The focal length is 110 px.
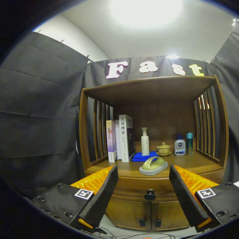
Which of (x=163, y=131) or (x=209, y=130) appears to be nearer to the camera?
(x=209, y=130)

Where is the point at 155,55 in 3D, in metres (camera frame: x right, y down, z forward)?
(0.740, -1.773, 2.052)

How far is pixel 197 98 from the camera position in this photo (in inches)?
19.41

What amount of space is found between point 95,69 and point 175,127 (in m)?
1.413

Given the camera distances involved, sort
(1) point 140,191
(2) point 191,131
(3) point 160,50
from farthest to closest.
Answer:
(3) point 160,50
(2) point 191,131
(1) point 140,191

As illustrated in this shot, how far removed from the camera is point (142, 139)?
1.852 feet

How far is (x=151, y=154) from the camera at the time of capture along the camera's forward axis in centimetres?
54.3

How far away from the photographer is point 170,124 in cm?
62.0

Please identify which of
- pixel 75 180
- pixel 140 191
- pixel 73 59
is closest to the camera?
pixel 140 191

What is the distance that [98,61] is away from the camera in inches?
58.40

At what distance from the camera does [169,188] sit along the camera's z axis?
265 mm

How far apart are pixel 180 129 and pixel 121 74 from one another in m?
1.185

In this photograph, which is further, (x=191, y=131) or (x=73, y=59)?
(x=73, y=59)

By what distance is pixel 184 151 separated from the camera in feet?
1.603

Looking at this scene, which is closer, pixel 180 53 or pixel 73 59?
pixel 73 59

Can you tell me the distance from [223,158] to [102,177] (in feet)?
1.276

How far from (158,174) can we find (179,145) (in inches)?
10.95

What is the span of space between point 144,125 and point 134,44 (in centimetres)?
256.3

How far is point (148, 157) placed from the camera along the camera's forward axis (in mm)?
494

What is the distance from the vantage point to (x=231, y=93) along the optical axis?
2.445 ft

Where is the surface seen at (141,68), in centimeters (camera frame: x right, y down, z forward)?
(26.7, -84.7, 137.9)

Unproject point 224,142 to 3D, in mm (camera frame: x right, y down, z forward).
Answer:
(337, 87, 225)

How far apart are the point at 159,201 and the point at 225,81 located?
5.552ft
